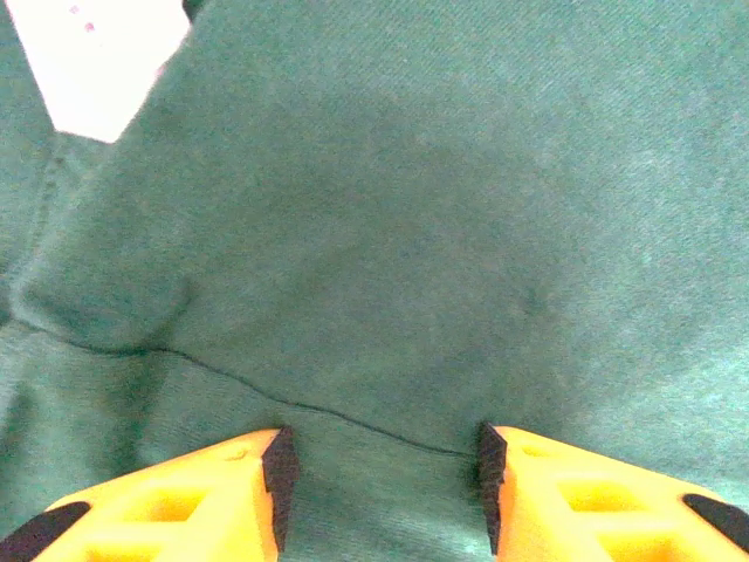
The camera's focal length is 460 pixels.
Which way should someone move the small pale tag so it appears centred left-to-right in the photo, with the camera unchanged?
right

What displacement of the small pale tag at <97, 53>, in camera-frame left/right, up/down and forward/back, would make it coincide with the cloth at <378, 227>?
0.053 meters to the right; 0.033 meters down; 0.003 meters forward

